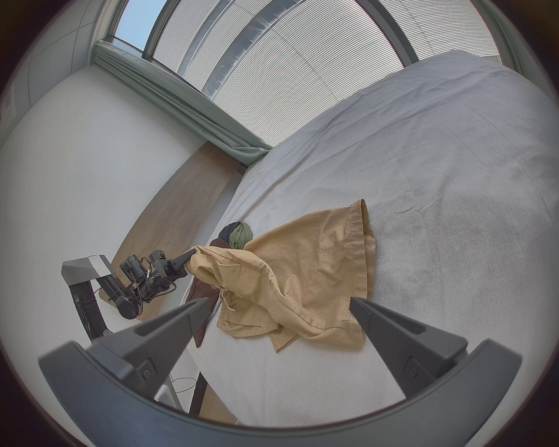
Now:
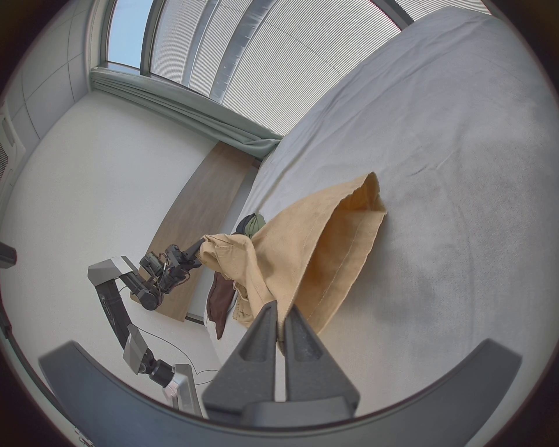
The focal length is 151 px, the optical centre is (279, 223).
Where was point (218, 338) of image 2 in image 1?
[197, 346]
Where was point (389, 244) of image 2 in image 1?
[378, 267]
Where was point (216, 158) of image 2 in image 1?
[201, 158]
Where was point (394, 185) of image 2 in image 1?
[385, 219]
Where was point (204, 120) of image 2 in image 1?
[196, 118]
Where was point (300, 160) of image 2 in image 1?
[291, 176]
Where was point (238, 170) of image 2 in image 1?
[223, 173]
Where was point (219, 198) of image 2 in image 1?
[200, 200]
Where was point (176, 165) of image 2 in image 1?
[160, 159]
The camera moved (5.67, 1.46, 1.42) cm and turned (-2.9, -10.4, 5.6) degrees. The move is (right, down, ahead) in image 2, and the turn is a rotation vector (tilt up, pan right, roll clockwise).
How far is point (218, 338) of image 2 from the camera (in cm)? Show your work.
Same point in image 1: (197, 346)
Lens distortion: too large to triangulate
Depth by eye ≈ 45.1 cm
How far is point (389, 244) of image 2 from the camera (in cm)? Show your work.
Same point in image 1: (378, 267)
Lens distortion: too large to triangulate
Depth by eye ≈ 15.4 cm
